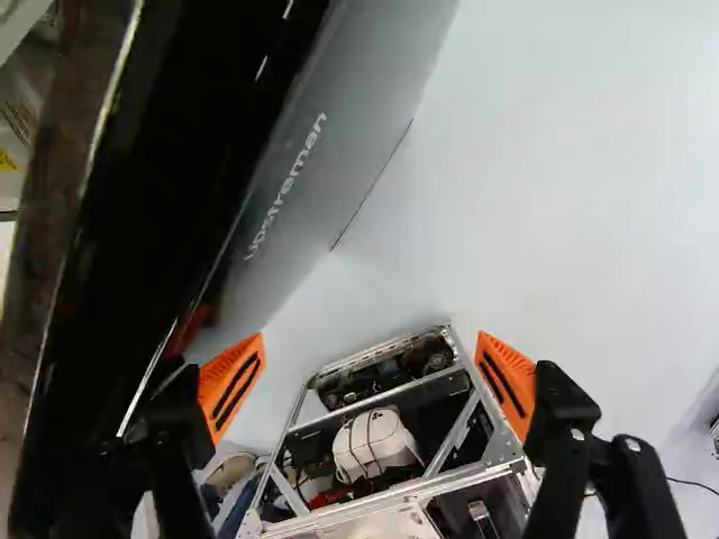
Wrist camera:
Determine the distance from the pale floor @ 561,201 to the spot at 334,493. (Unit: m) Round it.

0.98 m

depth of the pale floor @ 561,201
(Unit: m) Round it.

0.80 m

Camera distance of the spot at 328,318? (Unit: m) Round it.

0.95 m

